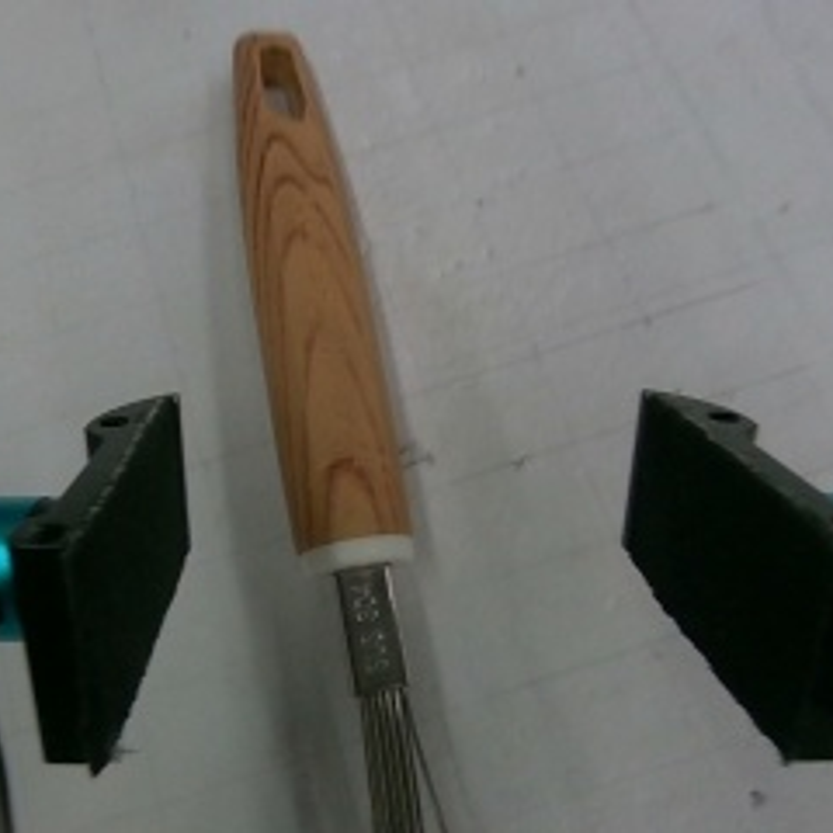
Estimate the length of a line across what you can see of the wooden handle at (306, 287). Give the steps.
Real size ≈ 2.1 cm
Endpoints: (255, 296), (361, 278)
Size in the image = √((361 − 255)² + (296 − 278)²) = 108 px
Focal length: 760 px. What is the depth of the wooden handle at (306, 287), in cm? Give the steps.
Distance from the camera = focal length × real size ÷ size in the image = 760 × 2.1 ÷ 108 = 14.8 cm
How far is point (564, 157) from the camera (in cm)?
16.7
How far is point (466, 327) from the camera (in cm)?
15.7
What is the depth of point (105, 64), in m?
0.188
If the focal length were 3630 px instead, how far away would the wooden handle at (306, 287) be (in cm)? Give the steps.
Distance from the camera = focal length × real size ÷ size in the image = 3630 × 2.1 ÷ 108 = 70.6 cm
